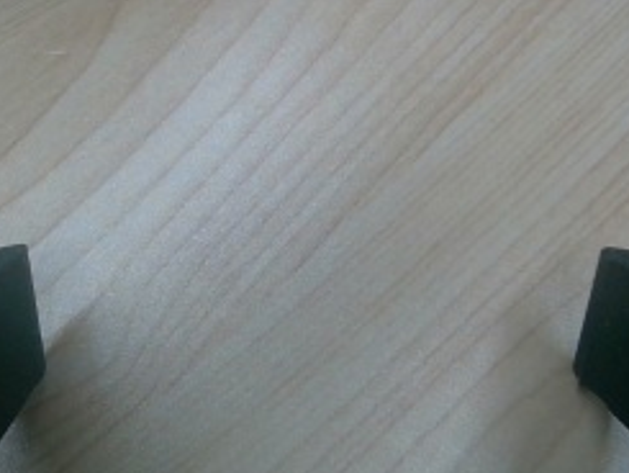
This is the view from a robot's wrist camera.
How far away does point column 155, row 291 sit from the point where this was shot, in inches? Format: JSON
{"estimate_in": 3.4}
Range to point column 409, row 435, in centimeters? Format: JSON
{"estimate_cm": 7.9}
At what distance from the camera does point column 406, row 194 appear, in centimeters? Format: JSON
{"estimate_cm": 9.8}
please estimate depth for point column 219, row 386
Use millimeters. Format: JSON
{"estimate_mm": 80}
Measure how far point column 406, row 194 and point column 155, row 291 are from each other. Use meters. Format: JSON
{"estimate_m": 0.046}
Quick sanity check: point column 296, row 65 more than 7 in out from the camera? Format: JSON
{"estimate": false}
